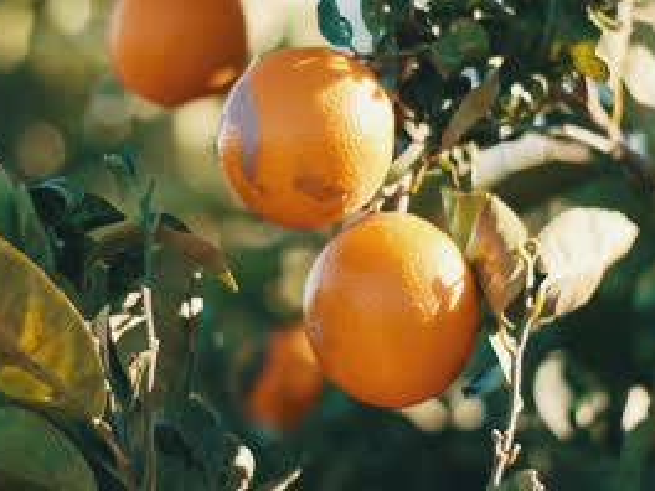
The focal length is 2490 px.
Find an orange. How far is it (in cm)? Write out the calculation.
Position in the image: (390, 311)
Edges: (385, 214), (395, 407)
Size in the image = √((395 - 385)² + (407 - 214)²) = 193 px
True size ≈ 7.3 cm
Depth = focal length × true size / size in the image = 2490 × 7.3 / 193 = 94.2 cm
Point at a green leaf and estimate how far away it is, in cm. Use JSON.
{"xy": [8, 318], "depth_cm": 86.3}
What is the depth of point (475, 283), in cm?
96.5
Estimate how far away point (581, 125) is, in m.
1.105
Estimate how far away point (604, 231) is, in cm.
99.2
